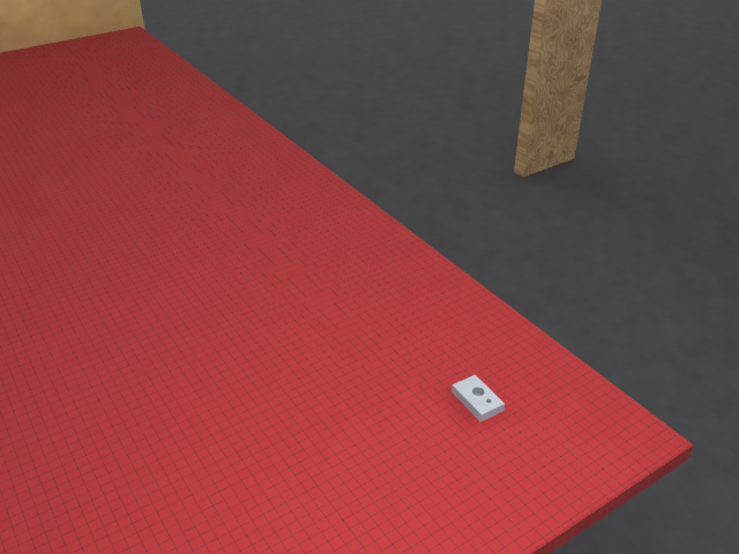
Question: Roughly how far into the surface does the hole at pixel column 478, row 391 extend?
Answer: 12 millimetres

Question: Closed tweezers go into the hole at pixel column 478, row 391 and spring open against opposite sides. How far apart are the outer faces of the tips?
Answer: 16 millimetres

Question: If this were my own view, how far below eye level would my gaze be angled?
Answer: 36 deg

